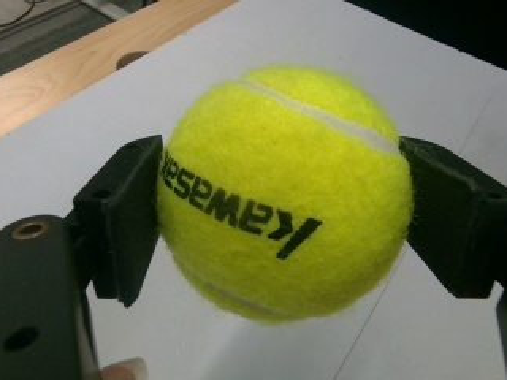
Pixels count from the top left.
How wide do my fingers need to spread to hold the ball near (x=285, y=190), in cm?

6.9 cm wide.

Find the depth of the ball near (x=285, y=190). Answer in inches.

Roughly 3.1 in from the viewpoint.

